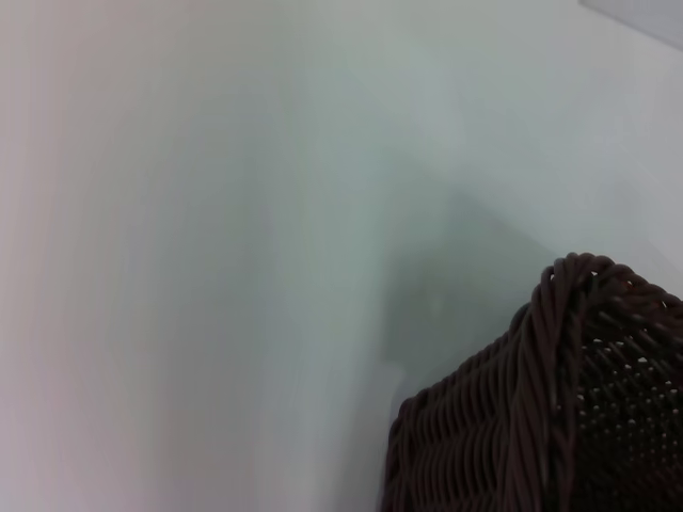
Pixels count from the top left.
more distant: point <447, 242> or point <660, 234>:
Point <660, 234>
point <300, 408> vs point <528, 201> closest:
Point <300, 408>
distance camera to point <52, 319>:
10.8 inches
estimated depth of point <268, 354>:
12.0 inches
